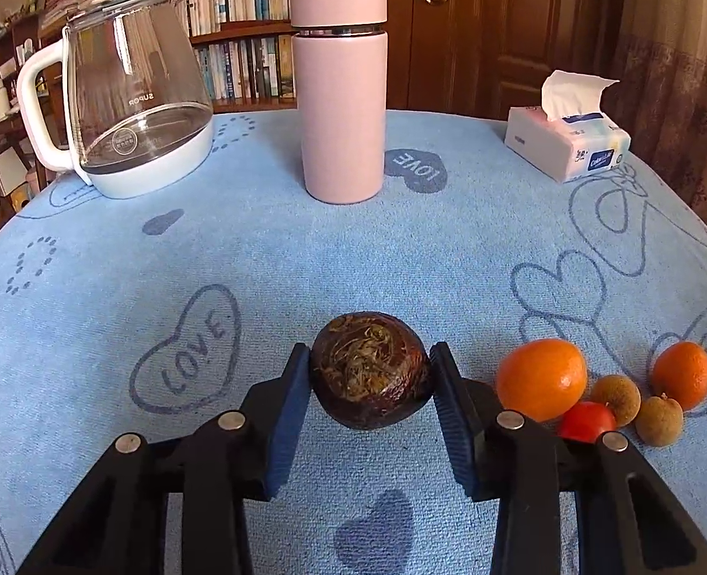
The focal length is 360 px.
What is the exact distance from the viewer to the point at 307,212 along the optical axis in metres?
0.254

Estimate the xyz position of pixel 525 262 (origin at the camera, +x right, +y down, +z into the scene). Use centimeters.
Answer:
(11.1, -1.5, 21.4)

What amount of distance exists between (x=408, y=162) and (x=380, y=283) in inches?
6.14

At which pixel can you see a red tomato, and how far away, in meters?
(587, 421), 0.120 meters

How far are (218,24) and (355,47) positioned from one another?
1.120 meters

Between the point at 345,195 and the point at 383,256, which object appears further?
the point at 345,195

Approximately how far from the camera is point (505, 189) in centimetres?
27.7

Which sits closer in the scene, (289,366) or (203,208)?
(289,366)

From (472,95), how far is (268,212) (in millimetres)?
1076

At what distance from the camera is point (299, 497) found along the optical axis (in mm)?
126

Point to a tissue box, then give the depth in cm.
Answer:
[567, 141], 26.5 cm

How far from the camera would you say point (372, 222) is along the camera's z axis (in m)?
0.245

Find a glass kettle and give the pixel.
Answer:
(134, 108)

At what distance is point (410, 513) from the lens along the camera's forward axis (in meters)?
0.121

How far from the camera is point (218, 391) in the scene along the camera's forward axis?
0.158 m

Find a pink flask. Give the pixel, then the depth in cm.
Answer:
[341, 91], 20.4 cm

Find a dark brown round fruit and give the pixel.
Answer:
(371, 371)

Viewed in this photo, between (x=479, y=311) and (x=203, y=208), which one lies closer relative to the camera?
(x=479, y=311)

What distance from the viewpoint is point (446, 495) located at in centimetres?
12.5

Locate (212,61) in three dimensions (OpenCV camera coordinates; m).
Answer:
(-0.505, -0.772, 1.003)

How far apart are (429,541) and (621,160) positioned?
442 mm

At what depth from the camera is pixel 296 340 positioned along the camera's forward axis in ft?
0.586
